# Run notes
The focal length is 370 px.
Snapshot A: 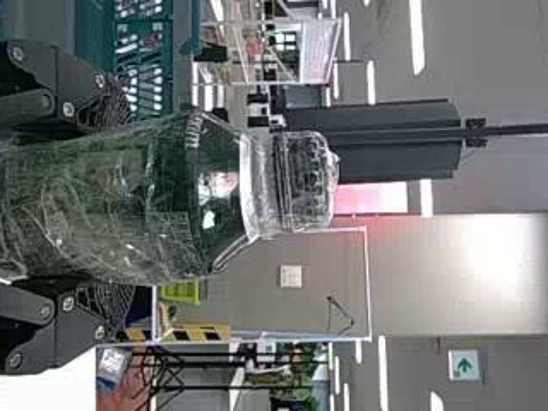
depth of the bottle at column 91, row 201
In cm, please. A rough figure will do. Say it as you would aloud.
thirteen centimetres

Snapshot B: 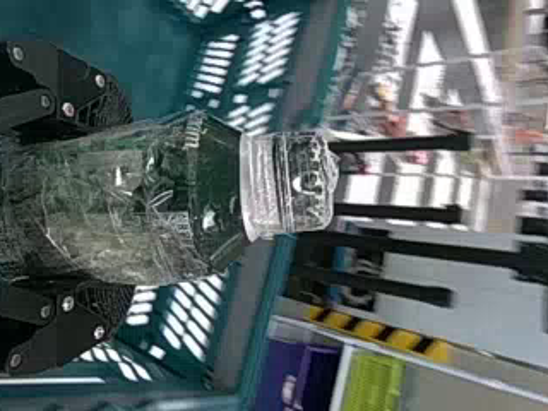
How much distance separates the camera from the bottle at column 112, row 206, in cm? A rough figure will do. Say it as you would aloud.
thirteen centimetres

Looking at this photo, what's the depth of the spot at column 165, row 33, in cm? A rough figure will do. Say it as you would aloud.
forty-nine centimetres

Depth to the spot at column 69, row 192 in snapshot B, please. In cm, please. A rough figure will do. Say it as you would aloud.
fourteen centimetres

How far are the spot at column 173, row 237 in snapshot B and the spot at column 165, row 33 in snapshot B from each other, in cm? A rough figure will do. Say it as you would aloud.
forty-five centimetres

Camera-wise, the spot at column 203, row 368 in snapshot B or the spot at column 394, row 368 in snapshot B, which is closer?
the spot at column 203, row 368 in snapshot B

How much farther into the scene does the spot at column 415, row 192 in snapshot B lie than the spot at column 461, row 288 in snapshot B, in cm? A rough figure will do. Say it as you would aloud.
one hundred forty-four centimetres

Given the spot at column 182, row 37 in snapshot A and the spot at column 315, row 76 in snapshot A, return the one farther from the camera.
the spot at column 315, row 76 in snapshot A

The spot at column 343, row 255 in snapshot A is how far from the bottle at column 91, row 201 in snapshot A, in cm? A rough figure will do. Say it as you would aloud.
two hundred fourteen centimetres

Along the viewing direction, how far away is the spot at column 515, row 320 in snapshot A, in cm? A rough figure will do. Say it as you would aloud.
two hundred ten centimetres

